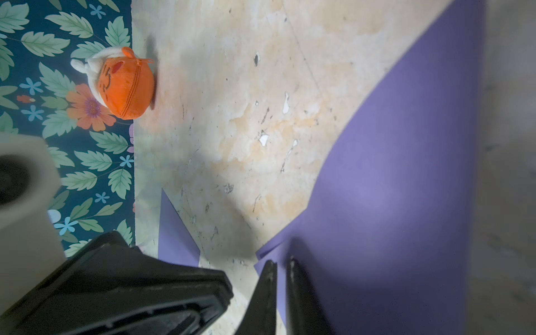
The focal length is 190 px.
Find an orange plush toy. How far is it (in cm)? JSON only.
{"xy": [120, 74], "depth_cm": 23.3}
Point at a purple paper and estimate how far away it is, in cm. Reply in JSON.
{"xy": [377, 240], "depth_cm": 6.2}
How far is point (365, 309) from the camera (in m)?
0.07
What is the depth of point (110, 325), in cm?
7.2
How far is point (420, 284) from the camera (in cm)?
5.7
